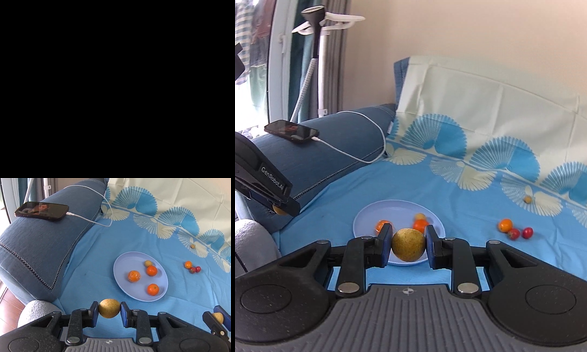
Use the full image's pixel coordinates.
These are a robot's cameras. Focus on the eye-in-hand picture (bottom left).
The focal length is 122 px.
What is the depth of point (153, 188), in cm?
51.6
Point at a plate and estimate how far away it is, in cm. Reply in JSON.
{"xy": [121, 270], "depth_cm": 39.4}
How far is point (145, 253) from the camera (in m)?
0.473
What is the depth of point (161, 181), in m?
0.476
